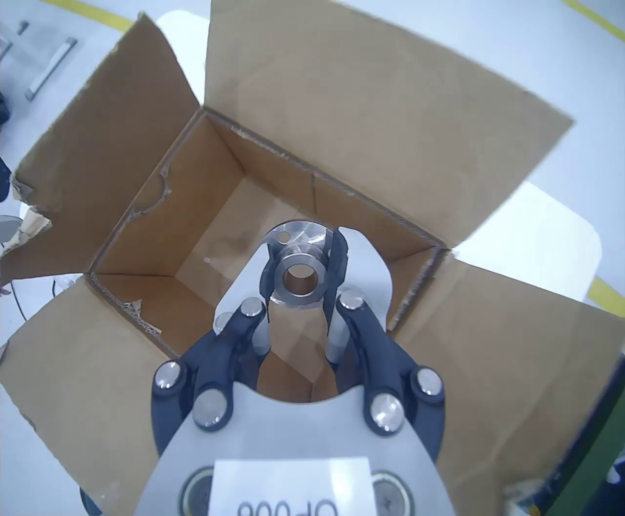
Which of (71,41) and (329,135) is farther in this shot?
(71,41)

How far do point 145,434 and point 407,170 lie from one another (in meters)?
0.325

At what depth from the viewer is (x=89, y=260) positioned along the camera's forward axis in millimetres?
251

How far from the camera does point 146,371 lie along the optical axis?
223mm

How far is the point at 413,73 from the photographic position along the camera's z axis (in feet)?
0.500

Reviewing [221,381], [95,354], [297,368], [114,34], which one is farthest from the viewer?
[114,34]

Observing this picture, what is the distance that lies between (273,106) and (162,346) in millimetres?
252

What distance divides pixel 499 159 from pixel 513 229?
0.902ft

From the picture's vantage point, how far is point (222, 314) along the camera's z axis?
8.8 cm

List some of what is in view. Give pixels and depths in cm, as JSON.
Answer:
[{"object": "metal flanged bushing", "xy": [298, 279], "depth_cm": 13.5}]

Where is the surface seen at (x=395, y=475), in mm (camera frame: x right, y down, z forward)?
(21, 48, 47)

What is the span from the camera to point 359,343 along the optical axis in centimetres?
7.5

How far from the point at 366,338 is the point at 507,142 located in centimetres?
17.8

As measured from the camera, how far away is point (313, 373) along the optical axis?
1.172 ft

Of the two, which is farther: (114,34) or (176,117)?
(114,34)

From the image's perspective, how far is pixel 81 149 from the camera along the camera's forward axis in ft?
0.598

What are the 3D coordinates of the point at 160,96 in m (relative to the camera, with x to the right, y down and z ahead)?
(-0.128, -0.141, 0.207)

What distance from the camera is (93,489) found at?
183 mm
